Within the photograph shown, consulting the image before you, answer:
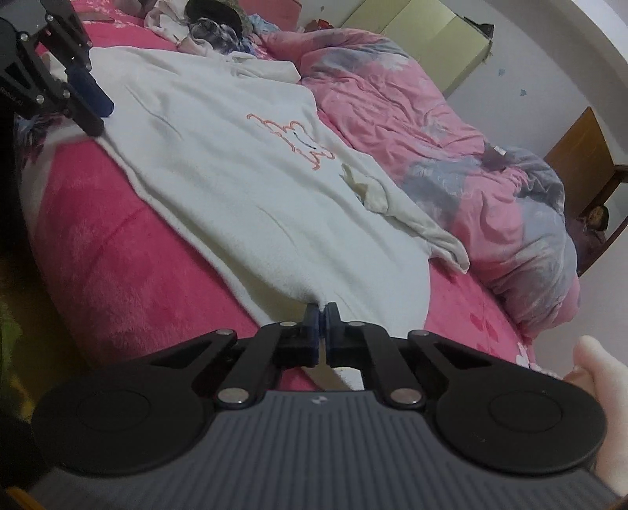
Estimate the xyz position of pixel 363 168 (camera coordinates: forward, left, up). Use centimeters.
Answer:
(50.9, -7.9, 13.3)

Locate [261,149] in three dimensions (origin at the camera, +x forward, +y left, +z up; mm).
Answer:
(313, 64, 105)

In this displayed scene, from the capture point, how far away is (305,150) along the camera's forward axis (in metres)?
0.436

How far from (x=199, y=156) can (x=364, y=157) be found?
1.273 ft

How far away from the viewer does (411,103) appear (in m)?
0.886

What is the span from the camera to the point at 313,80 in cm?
93.3

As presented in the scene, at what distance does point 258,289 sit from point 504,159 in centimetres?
87.6

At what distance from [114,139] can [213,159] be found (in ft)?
0.291

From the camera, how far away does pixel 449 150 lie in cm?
82.8

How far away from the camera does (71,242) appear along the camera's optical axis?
5.15 inches

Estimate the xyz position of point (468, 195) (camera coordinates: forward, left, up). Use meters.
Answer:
(0.588, -0.333, 0.105)

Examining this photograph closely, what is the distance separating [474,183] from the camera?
61.0 cm

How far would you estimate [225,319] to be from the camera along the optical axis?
15.5cm

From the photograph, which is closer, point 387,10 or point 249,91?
point 249,91

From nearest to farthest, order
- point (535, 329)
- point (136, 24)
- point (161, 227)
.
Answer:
point (161, 227)
point (136, 24)
point (535, 329)

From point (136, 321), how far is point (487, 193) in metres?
0.695

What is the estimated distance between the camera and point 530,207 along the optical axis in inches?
25.73

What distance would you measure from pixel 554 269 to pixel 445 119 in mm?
623

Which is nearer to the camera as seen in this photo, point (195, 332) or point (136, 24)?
point (195, 332)

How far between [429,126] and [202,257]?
899mm

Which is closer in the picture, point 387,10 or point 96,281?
point 96,281

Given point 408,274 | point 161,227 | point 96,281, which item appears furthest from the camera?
point 408,274

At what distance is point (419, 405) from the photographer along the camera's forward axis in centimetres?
5.4
